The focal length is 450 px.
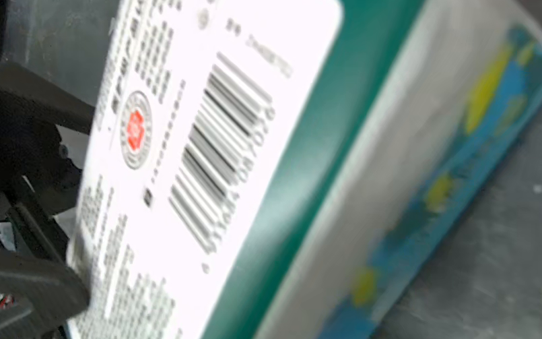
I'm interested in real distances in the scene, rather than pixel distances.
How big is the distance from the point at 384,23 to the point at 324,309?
54 millimetres

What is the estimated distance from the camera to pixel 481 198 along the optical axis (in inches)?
4.29

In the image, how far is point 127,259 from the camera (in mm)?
117

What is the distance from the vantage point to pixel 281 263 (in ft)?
0.259

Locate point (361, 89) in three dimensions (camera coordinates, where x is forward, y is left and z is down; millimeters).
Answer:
(67, -13, -11)

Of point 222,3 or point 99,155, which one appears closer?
point 222,3

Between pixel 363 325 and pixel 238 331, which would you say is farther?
pixel 363 325

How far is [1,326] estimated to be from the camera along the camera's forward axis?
141 millimetres

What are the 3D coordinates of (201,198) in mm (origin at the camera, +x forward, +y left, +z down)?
(94, 14, 6)

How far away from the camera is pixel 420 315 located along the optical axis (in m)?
0.119

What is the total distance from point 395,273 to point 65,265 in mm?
96

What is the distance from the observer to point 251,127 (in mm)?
83

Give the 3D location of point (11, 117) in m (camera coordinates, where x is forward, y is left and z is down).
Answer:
(0.198, 0.109, -0.019)

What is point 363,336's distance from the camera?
0.374 ft

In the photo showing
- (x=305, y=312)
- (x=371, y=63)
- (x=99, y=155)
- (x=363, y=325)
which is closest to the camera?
(x=371, y=63)

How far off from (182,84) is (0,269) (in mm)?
78

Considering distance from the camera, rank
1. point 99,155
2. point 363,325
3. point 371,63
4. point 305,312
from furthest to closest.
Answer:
1. point 99,155
2. point 363,325
3. point 305,312
4. point 371,63

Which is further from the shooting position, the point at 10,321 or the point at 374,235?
the point at 10,321

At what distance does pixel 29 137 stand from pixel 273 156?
161 mm

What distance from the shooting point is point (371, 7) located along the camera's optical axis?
0.066 meters

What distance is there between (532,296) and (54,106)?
0.181 metres

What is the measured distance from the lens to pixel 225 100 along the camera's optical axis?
8.9cm

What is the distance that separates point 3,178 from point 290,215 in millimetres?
185
